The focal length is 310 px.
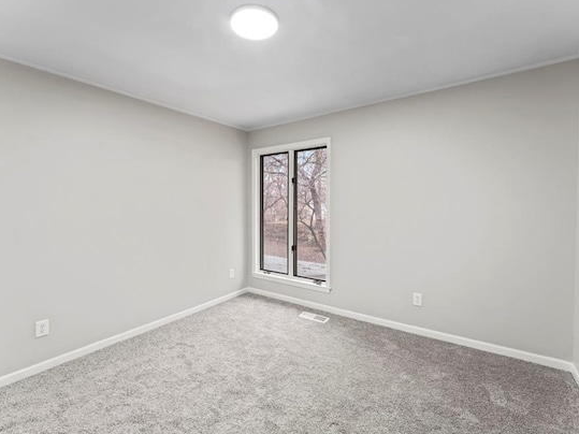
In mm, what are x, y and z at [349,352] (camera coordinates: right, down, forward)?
(514, 1160, 2658)

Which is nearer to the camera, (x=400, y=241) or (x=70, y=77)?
(x=70, y=77)

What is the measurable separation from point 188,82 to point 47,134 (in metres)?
1.16

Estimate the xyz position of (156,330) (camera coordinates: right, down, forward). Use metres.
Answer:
(-1.34, 1.14, 3.12)

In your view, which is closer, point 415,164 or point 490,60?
point 490,60

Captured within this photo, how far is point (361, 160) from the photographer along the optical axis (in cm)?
333

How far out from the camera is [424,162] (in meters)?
2.94

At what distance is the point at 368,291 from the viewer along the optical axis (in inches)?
131

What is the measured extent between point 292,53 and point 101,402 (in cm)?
265

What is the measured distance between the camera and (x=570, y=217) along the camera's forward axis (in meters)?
2.30

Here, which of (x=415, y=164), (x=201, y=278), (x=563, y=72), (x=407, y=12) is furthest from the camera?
(x=201, y=278)

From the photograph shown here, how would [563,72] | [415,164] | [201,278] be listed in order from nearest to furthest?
[563,72]
[415,164]
[201,278]

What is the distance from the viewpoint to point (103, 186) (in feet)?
9.02

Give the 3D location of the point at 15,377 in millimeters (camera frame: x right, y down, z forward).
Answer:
(-1970, 1154, 2224)

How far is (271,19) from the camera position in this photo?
5.77ft

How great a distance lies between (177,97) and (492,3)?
101 inches

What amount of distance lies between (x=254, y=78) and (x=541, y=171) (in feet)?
7.86

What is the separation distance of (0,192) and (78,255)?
703mm

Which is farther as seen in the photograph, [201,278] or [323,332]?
[201,278]

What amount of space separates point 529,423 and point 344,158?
259 cm

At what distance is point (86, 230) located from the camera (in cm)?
264

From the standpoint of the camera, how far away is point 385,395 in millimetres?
2063

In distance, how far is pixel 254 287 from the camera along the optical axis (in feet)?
14.2
